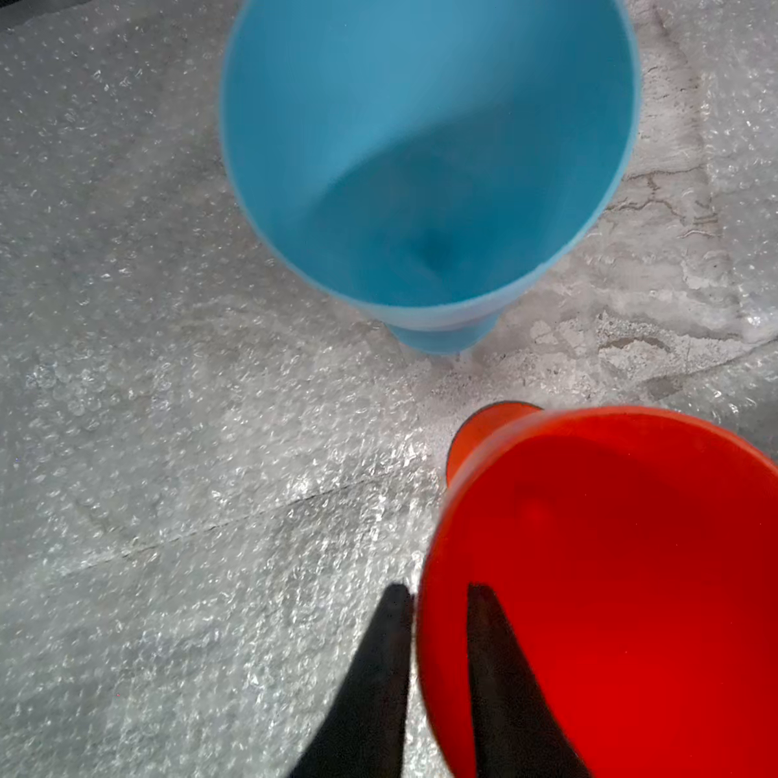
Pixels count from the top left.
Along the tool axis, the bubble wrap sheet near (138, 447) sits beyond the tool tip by 145 millimetres.
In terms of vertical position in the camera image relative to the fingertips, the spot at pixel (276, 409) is further up.
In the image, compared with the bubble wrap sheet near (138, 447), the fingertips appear lower.
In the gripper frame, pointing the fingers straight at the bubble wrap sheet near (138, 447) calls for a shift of 177 millimetres to the left and 61 millimetres down.
